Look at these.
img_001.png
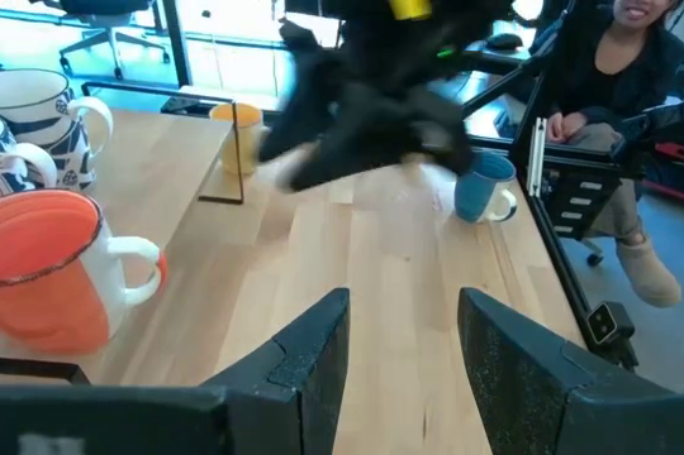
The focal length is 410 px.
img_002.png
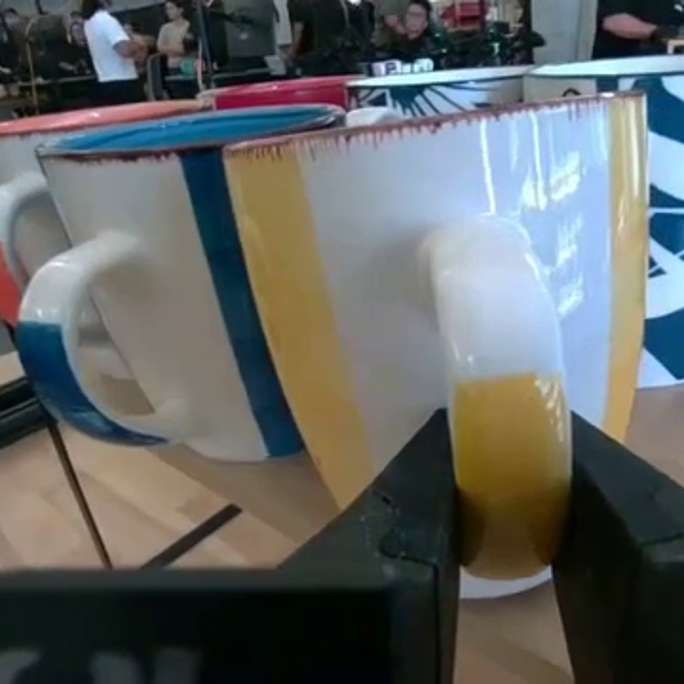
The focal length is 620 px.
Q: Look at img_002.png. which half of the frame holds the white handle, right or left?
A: right
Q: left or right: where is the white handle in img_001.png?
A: left
